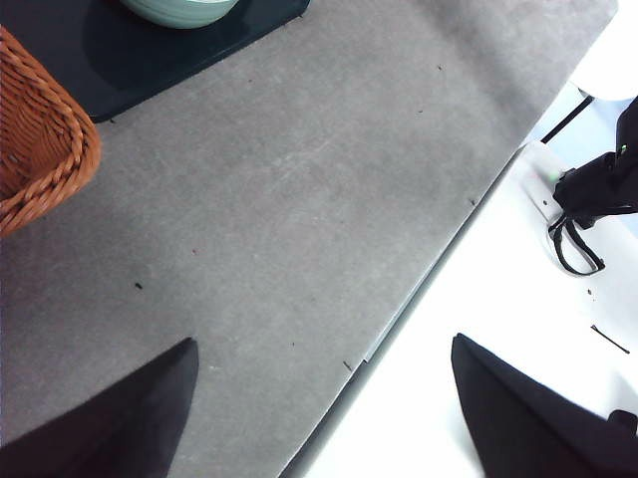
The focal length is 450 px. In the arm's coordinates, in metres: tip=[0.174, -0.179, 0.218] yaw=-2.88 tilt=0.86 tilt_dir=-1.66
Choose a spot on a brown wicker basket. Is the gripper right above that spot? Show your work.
Brown wicker basket: at (50, 139)
Spot straight below the gripper: (216, 408)
Gap right in the picture ≈ -0.115 m
Gap up in the picture ≈ 0.135 m
Picture right, in the arm's axes = (cos(yaw), sin(yaw)) = (cos(-2.88), sin(-2.88)) = (-0.966, -0.259)
Picture up, in the arm's axes = (-sin(yaw), cos(yaw)) = (0.259, -0.966)
Move = gap right × picture right + gap up × picture up = -0.115 × (-0.966, -0.259) + 0.135 × (0.259, -0.966) = (0.146, -0.101) m
New position = tip + move = (0.174, -0.179) + (0.146, -0.101) = (0.320, -0.280) m
Length of the move = √(0.146² + (-0.101)²) = 0.178 m
Lined up (within 0.02 m)? 0.178 ≥ 0.02, so no
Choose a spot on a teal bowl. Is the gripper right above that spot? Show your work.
Teal bowl: at (193, 19)
Spot straight below the gripper: (216, 408)
Gap right in the picture ≈ -0.050 m
Gap up in the picture ≈ 0.261 m
Picture right, in the arm's axes = (cos(yaw), sin(yaw)) = (cos(-2.88), sin(-2.88)) = (-0.966, -0.259)
Picture up, in the arm's axes = (-sin(yaw), cos(yaw)) = (0.259, -0.966)
Move = gap right × picture right + gap up × picture up = -0.050 × (-0.966, -0.259) + 0.261 × (0.259, -0.966) = (0.116, -0.239) m
New position = tip + move = (0.174, -0.179) + (0.116, -0.239) = (0.290, -0.418) m
Length of the move = √(0.116² + (-0.239)²) = 0.266 m
Lined up (within 0.02 m)? 0.266 ≥ 0.02, so no
